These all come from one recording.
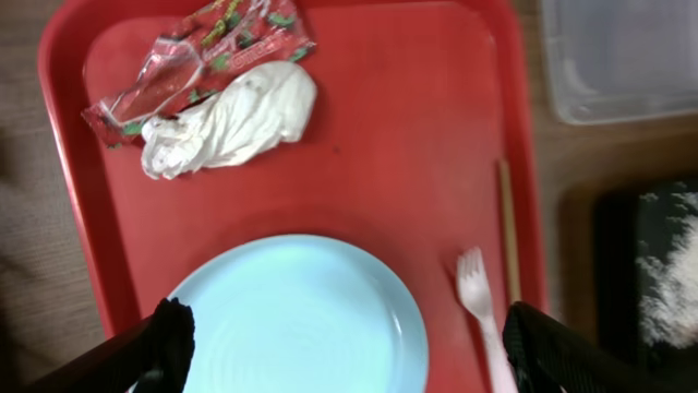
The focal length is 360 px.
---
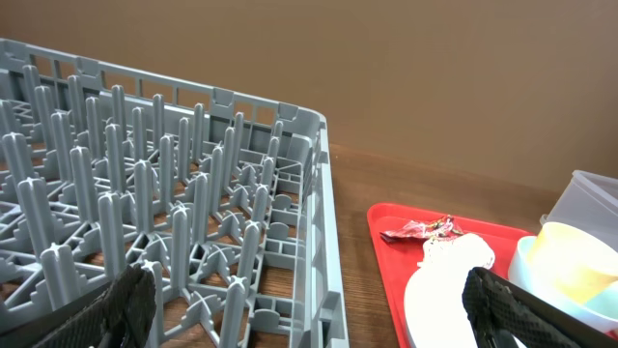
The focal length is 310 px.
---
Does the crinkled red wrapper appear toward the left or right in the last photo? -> Right.
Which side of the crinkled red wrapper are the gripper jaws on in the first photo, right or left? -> Right.
